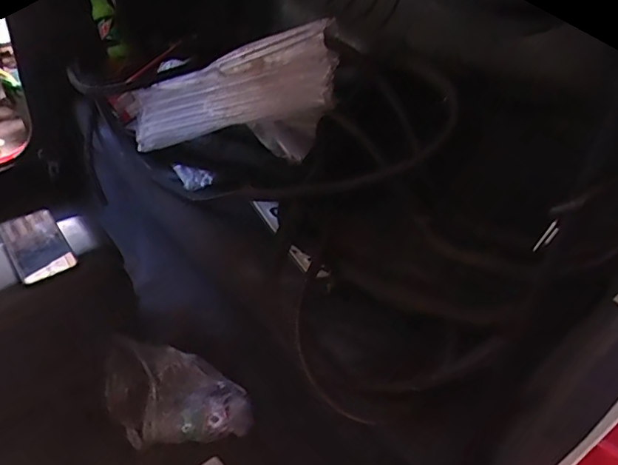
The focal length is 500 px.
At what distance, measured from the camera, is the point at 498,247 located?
71.3 cm

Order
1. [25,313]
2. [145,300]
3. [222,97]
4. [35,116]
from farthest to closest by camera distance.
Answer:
[35,116] → [145,300] → [222,97] → [25,313]

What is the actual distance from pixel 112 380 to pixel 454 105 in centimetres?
74.9

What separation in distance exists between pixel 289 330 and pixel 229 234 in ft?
1.050

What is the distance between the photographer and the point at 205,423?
87.4 cm

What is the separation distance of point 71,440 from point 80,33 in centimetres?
93.7

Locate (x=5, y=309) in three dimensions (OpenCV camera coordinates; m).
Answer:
(-0.442, 0.112, 0.722)

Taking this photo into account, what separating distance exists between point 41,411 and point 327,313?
48.9 centimetres

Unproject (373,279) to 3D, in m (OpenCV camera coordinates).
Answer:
(0.099, 0.072, 0.756)

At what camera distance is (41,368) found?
2.578 feet

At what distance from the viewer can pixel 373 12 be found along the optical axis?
103.7 cm

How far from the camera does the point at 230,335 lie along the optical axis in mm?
1001

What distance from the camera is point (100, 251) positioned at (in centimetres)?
77.8

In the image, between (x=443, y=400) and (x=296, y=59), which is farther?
(x=296, y=59)

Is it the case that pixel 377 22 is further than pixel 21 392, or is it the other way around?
pixel 377 22

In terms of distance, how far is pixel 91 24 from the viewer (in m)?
1.222

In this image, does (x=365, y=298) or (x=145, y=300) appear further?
(x=145, y=300)

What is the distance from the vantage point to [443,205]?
2.624 ft

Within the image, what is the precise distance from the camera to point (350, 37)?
110.5cm

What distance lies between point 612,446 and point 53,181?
142.0 cm

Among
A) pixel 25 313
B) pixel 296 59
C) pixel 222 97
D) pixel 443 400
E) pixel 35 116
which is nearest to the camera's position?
pixel 443 400

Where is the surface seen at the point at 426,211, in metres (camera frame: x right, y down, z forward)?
(0.186, -0.033, 0.781)

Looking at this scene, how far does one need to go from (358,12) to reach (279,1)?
18.3 cm
